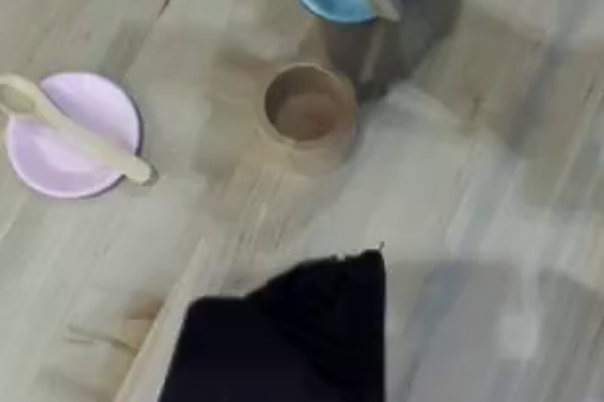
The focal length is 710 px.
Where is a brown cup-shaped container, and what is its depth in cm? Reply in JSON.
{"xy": [306, 114], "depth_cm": 42.9}
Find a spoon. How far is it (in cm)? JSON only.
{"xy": [20, 95], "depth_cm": 43.6}
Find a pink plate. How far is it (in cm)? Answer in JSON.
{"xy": [53, 167], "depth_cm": 43.7}
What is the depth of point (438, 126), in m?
0.46
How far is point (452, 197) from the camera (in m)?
0.45
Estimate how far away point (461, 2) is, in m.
0.47
